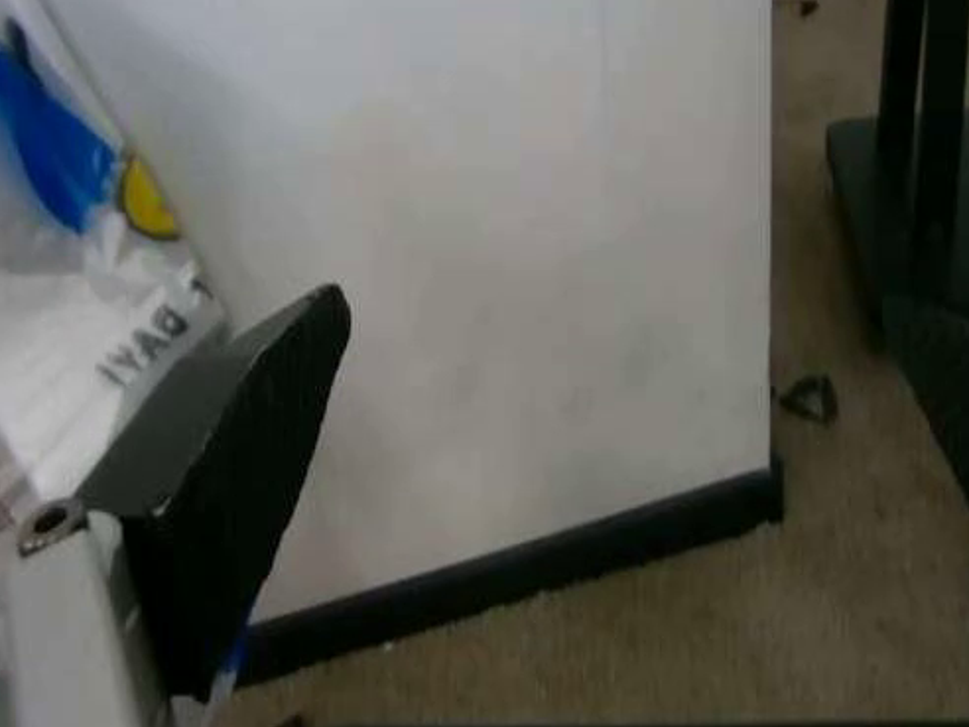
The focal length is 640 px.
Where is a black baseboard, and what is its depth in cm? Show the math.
Pixel: (715, 513)
Edge pixels: (244, 662), (783, 486)
Span in the image = sqrt((783 - 244)^2 + (662 - 486)^2) = 567 px
Real span ≈ 51.4 cm
Depth = focal length * real span / span in the image = 640 * 51.4 / 567 = 58.0 cm
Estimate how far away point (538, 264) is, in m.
0.471
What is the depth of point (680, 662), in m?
0.559
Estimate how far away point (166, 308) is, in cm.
41.1
